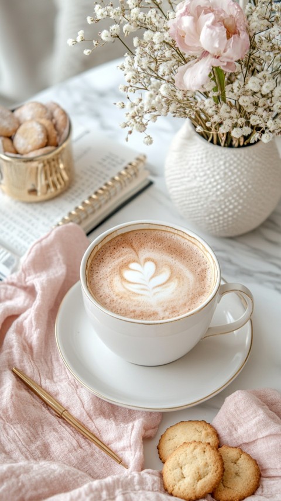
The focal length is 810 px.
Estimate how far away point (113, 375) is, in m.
0.623
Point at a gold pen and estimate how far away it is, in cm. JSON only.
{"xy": [65, 414], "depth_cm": 60.1}
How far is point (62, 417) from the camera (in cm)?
60.2
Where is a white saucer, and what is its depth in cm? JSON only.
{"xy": [157, 379], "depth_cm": 61.9}
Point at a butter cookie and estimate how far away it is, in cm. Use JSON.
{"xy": [185, 436], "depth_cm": 57.5}
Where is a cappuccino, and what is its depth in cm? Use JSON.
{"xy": [150, 275], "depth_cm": 63.0}
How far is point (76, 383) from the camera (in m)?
0.626
